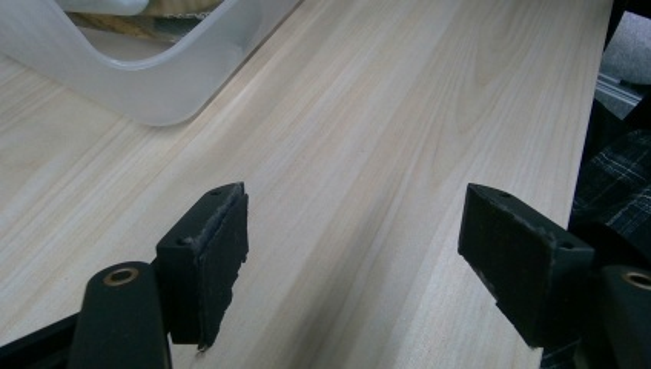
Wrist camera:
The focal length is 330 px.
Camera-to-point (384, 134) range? 18.6 cm
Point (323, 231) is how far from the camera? 15.8 cm
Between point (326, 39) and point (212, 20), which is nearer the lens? Point (212, 20)
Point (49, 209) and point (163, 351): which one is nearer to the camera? Point (163, 351)
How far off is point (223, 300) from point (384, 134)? 13.5 cm
